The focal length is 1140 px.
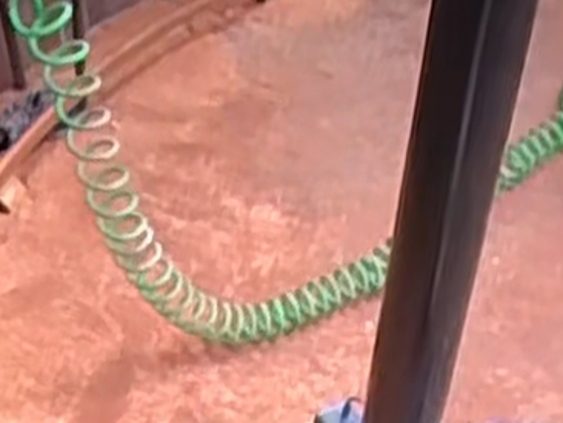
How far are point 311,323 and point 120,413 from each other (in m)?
0.363

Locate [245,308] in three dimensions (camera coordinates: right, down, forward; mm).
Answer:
(-57, 149, 1784)

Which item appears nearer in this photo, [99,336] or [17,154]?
[99,336]

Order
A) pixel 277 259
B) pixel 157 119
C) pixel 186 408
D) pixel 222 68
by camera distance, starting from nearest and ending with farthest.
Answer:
pixel 186 408 < pixel 277 259 < pixel 157 119 < pixel 222 68

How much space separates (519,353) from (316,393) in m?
0.332

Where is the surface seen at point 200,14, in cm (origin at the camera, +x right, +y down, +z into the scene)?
(-18.7, -45.7, 263.3)

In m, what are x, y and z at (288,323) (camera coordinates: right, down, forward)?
(0.009, 0.178, 1.849)

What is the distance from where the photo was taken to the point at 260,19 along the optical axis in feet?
9.053

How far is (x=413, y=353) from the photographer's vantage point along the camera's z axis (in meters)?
1.574

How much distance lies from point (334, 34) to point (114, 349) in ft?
4.249

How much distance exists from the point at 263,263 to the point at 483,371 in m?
0.404

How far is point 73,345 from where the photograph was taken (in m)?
1.757

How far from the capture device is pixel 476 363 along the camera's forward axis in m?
1.819

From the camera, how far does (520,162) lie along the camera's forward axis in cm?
225.6

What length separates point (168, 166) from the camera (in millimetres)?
2142

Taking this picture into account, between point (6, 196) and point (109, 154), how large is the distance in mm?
635

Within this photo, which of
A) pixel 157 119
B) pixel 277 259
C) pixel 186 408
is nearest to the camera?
pixel 186 408

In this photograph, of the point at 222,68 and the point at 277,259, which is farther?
the point at 222,68

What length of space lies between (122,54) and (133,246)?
3.053 feet

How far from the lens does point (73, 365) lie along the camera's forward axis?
5.657 feet

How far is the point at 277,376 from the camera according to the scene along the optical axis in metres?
1.758

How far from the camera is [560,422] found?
1694 millimetres
